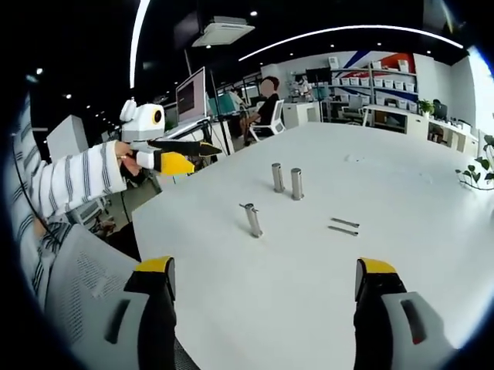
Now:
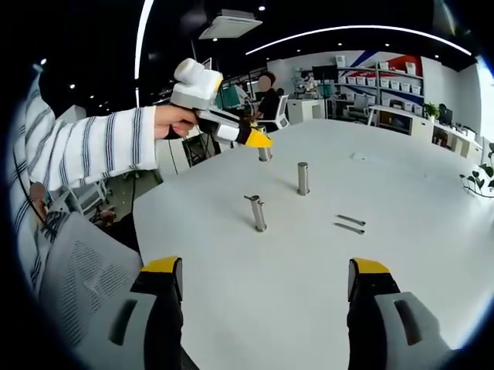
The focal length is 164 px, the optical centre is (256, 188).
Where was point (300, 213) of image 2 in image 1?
[295, 218]
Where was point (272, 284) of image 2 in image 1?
[269, 288]
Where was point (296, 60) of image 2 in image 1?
[290, 64]
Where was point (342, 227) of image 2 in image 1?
[336, 230]
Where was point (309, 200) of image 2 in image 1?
[303, 205]
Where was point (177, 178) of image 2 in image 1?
[176, 187]
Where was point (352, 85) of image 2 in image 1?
[346, 86]
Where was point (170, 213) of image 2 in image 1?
[169, 223]
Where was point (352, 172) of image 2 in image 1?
[346, 174]
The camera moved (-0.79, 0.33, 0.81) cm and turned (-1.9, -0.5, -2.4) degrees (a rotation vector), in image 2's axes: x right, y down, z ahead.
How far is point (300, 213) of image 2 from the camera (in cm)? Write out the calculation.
Match in image 1: (295, 218)
Lens distortion: small
Corrected for the turn = (295, 218) rotated by (1.9, 0.5, 2.4) degrees = (295, 214)
Disparity in x = 295 - 300 = -5 px, too small to triangulate
Depth by eye ≈ 27.9 cm
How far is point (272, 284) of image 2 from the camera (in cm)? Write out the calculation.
Match in image 1: (269, 288)
Lens distortion: too large to triangulate
Depth by eye ≈ 17.5 cm
